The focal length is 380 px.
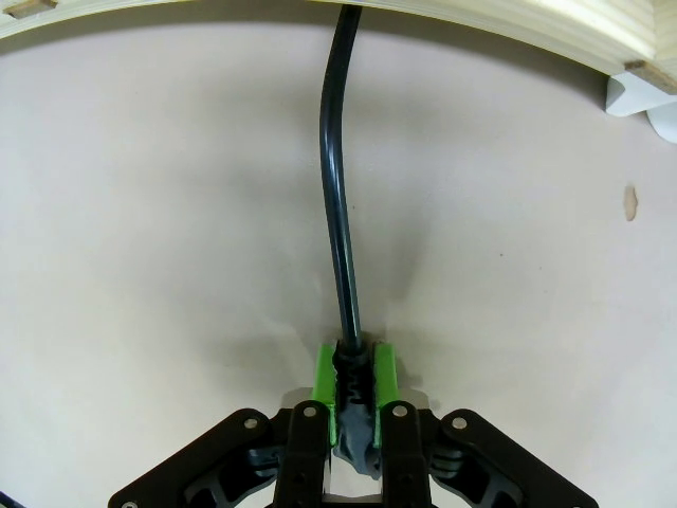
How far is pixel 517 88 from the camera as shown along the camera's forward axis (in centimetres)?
12.8

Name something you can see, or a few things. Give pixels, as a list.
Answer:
- glossy round black cable (340, 200)

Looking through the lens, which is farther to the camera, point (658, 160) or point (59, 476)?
point (59, 476)

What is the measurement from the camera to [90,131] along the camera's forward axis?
0.452 feet

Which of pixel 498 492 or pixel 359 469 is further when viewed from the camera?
pixel 359 469

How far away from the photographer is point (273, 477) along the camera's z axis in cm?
9.9

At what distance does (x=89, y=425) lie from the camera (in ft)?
0.607

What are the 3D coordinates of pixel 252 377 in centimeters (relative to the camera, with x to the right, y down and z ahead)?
(-4.0, 5.2, 16.7)

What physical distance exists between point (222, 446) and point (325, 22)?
144 millimetres

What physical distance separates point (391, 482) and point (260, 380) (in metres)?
0.104

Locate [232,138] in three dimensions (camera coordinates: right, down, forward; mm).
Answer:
(-41, -48, 138)

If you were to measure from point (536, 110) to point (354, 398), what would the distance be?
131 mm

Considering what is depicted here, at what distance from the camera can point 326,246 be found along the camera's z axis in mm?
149

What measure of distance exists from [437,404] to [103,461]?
0.700ft

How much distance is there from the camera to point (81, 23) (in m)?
0.122

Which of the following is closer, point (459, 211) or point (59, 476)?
point (459, 211)

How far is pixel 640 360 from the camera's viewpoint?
160mm

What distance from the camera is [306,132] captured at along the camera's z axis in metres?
0.137
